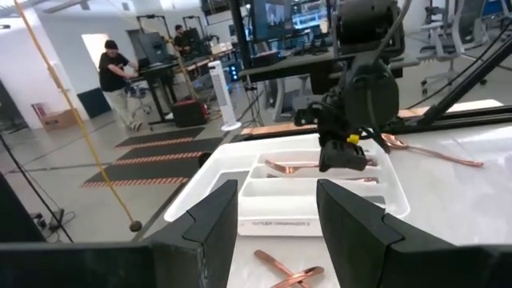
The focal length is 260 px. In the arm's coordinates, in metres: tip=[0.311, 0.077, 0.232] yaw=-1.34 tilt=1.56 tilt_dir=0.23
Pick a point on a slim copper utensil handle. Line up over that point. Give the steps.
Slim copper utensil handle: pixel (260, 254)
Going straight down, the gripper lands: below the image
Gap right in the image ≈ -0.062 m
Gap up in the image ≈ 0.208 m
Image right, in the arm's axes = (cos(yaw), sin(yaw)) = (cos(-1.34), sin(-1.34)) = (0.229, -0.973)
Image up, in the arm's axes = (-sin(yaw), cos(yaw)) = (0.973, 0.229)
Move = gap right * image right + gap up * image up = -0.062 * (0.229, -0.973) + 0.208 * (0.973, 0.229) = (0.188, 0.108) m
New position = tip + move = (0.311, 0.077) + (0.188, 0.108) = (0.499, 0.185) m
Length of the move = sqrt(0.188^2 + 0.108^2) = 0.217 m
Lined up to begin with (within 0.02 m)? 0.217 >= 0.02, so no
